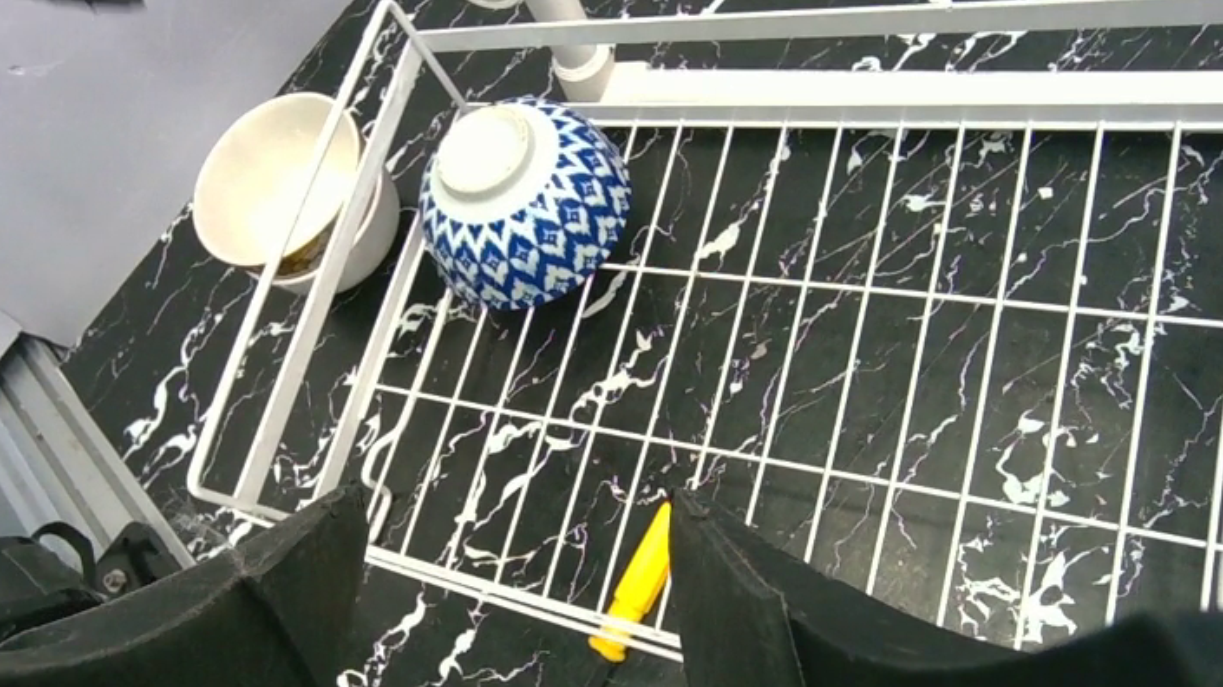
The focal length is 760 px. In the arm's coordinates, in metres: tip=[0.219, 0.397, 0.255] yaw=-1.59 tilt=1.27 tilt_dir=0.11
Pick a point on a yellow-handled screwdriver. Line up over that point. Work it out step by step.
Yellow-handled screwdriver: pixel (644, 578)
Where the gripper would land: (720, 622)
Offset right in the image ≈ -0.031 m
Offset up in the image ≈ 0.020 m
Image right, in the arm's axes = (cos(yaw), sin(yaw)) = (cos(-1.59), sin(-1.59)) = (-0.019, -1.000)
Image up, in the arm's axes = (-sin(yaw), cos(yaw)) = (1.000, -0.019)
Move = offset right × image right + offset up × image up = -0.031 × (-0.019, -1.000) + 0.020 × (1.000, -0.019) = (0.021, 0.031) m
Target = tip + move = (0.219, 0.397) + (0.021, 0.031) = (0.240, 0.428) m
Length of the move = √(0.021² + 0.031²) = 0.037 m
Lined up to begin with (within 0.02 m)? 0.037 ≥ 0.02, so no
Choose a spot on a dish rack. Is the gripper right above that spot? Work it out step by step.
Dish rack: pixel (660, 104)
Where the gripper would land: (720, 622)
Offset right in the image ≈ 0.000 m
Offset up in the image ≈ 0.274 m
Image right, in the arm's axes = (cos(yaw), sin(yaw)) = (cos(-1.59), sin(-1.59)) = (-0.019, -1.000)
Image up, in the arm's axes = (-sin(yaw), cos(yaw)) = (1.000, -0.019)
Move = offset right × image right + offset up × image up = 0.000 × (-0.019, -1.000) + 0.274 × (1.000, -0.019) = (0.274, -0.005) m
Target = tip + move = (0.219, 0.397) + (0.274, -0.005) = (0.493, 0.392) m
Length of the move = √(0.274² + (-0.005)²) = 0.274 m
Lined up (within 0.02 m)? 0.274 ≥ 0.02, so no
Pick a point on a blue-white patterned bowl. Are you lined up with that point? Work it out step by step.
Blue-white patterned bowl: pixel (526, 188)
Where the gripper would land: (720, 622)
Offset right in the image ≈ -0.055 m
Offset up in the image ≈ 0.190 m
Image right, in the arm's axes = (cos(yaw), sin(yaw)) = (cos(-1.59), sin(-1.59)) = (-0.019, -1.000)
Image up, in the arm's axes = (-sin(yaw), cos(yaw)) = (1.000, -0.019)
Move = offset right × image right + offset up × image up = -0.055 × (-0.019, -1.000) + 0.190 × (1.000, -0.019) = (0.191, 0.051) m
Target = tip + move = (0.219, 0.397) + (0.191, 0.051) = (0.410, 0.448) m
Length of the move = √(0.191² + 0.051²) = 0.198 m
Lined up (within 0.02 m)? 0.198 ≥ 0.02, so no
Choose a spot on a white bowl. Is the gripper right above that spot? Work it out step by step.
White bowl: pixel (250, 179)
Where the gripper would land: (720, 622)
Offset right in the image ≈ -0.253 m
Offset up in the image ≈ 0.274 m
Image right, in the arm's axes = (cos(yaw), sin(yaw)) = (cos(-1.59), sin(-1.59)) = (-0.019, -1.000)
Image up, in the arm's axes = (-sin(yaw), cos(yaw)) = (1.000, -0.019)
Move = offset right × image right + offset up × image up = -0.253 × (-0.019, -1.000) + 0.274 × (1.000, -0.019) = (0.279, 0.248) m
Target = tip + move = (0.219, 0.397) + (0.279, 0.248) = (0.498, 0.645) m
Length of the move = √(0.279² + 0.248²) = 0.373 m
Lined up (within 0.02 m)? 0.373 ≥ 0.02, so no
